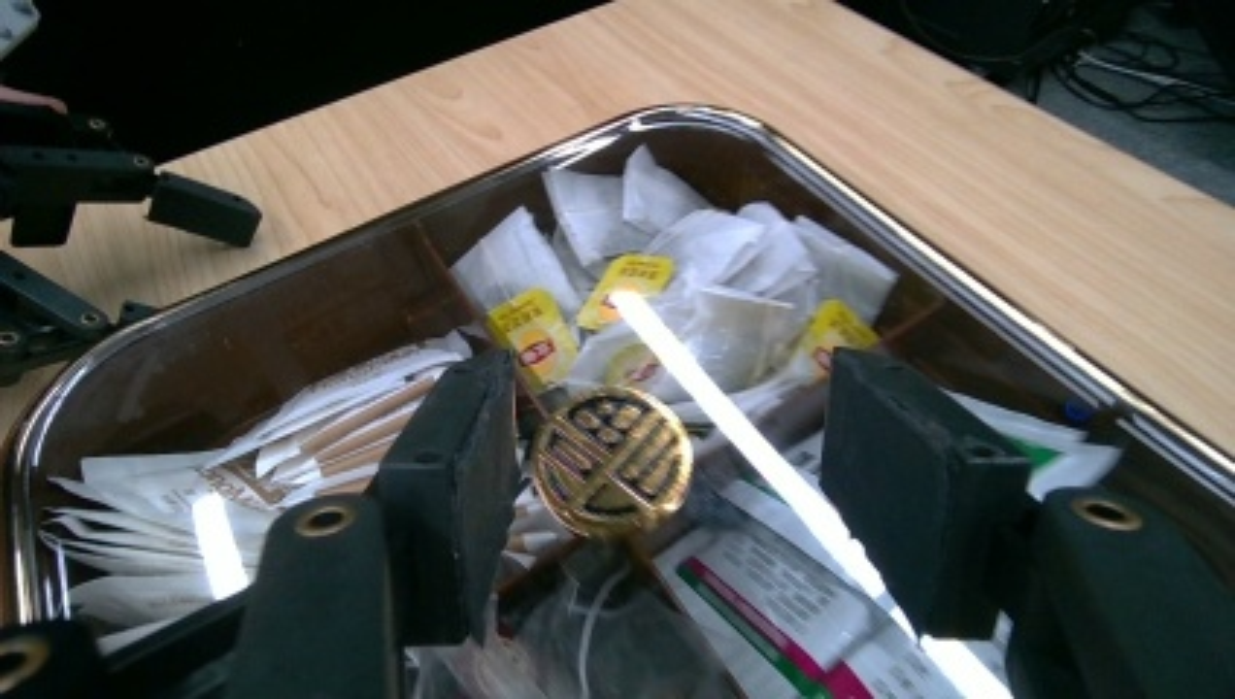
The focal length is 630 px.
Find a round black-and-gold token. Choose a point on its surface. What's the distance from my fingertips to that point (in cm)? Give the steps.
Where the fingertips would meet: pixel (666, 398), depth: about 11.2 cm
Round black-and-gold token: pixel (610, 447), depth: about 13.1 cm
Forward = object depth - fingertip depth = 13.1 - 11.2 = 1.9 cm
Right of the fingertips: about -1.0 cm
Down from the fingertips: about 1.1 cm
Straight-line distance = sqrt(forward^2 + right^2 + down^2) = sqrt(1.9^2 + (-1.0)^2 + 1.1^2) = 2.4 cm
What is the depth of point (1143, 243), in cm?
27.6
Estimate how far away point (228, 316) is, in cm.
19.6
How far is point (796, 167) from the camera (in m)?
0.220
